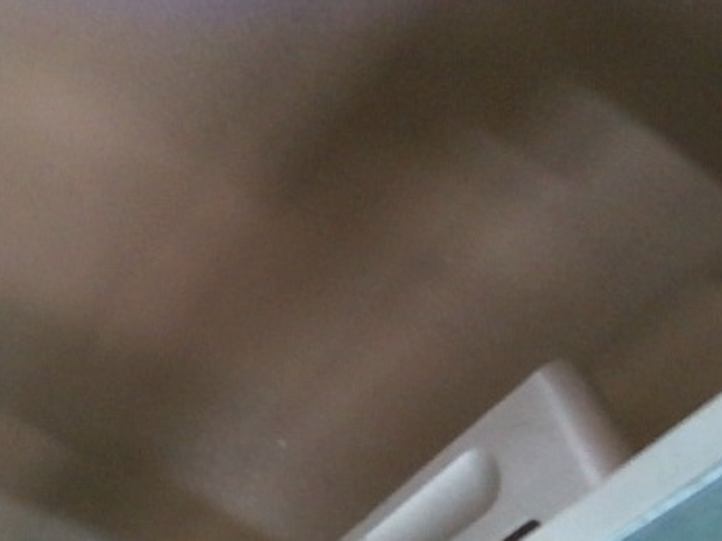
Question: What's the depth to the point at column 173, row 154 in cm? A rough figure will do. Spell it out.
Answer: Fifteen centimetres.

Question: Checking: how far is the point at column 353, row 440 from my camera right now in cm? A rough figure will do. Spell it out.
Answer: Twenty centimetres.

Question: Kindly provide the distance between the point at column 366, row 154 and the point at column 173, row 154. Report lengths in cm. A rough figure will do. Spell it out.
Answer: Four centimetres.

Question: From where this photo was taken, how far away is the point at column 264, row 210 in cm? A rough figure will do. Spell it out.
Answer: Sixteen centimetres.

Question: depth check: the point at column 615, row 255 vs the point at column 3, row 164, which is farther
Answer: The point at column 615, row 255.

Question: How far off is the point at column 177, row 251 from whoever took this picture in cm? A rough figure will do. Spell it out.
Answer: Sixteen centimetres.

Question: What is the depth value of the point at column 366, row 154 in cm? A rough figure will do. Spell it out.
Answer: Sixteen centimetres.

Question: Give an estimate of the distance between the point at column 177, row 251 and the point at column 3, row 164. Report lengths in cm. A rough figure will do. Spell it out.
Answer: Four centimetres.

